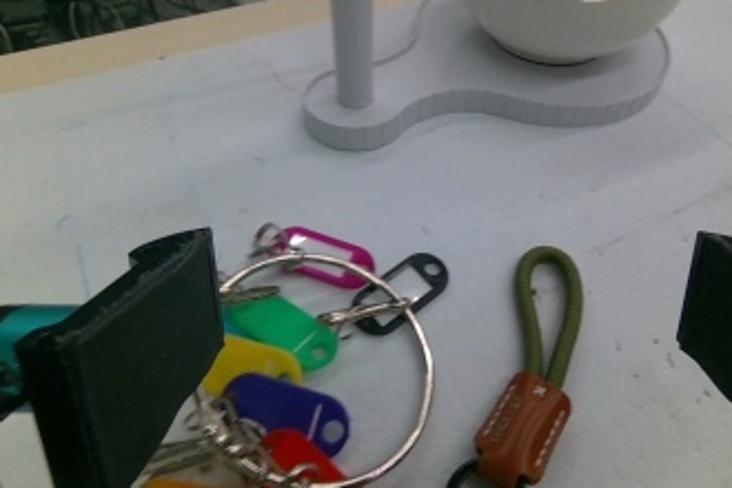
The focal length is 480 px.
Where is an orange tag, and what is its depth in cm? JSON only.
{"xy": [517, 435], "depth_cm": 15.9}
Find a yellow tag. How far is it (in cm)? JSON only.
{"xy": [247, 356], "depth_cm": 17.6}
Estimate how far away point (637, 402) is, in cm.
18.2
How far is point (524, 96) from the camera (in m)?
0.275
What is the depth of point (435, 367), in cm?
18.7
